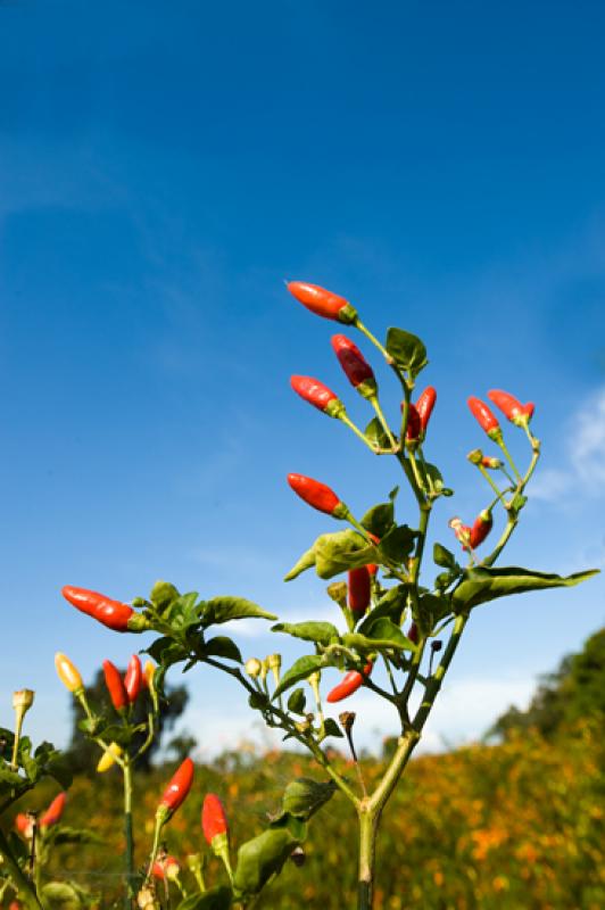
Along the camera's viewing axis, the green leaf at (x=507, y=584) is 457 millimetres out.
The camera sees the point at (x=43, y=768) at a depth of 503 millimetres.
